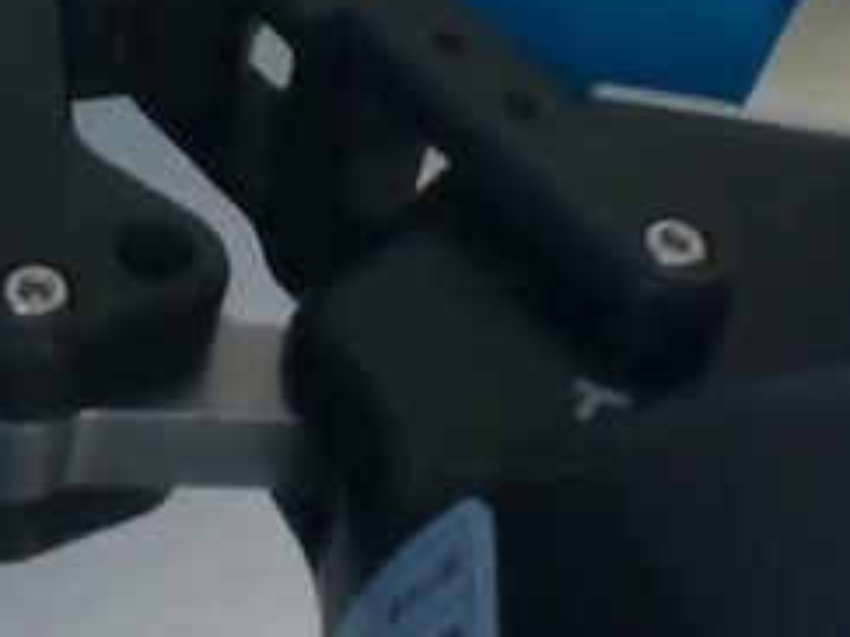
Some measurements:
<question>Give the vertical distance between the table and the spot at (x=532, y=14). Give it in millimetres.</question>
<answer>51</answer>
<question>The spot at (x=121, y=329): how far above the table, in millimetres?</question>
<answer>127</answer>
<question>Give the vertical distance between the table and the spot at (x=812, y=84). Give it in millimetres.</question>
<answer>0</answer>
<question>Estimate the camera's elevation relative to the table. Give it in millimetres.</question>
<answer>223</answer>
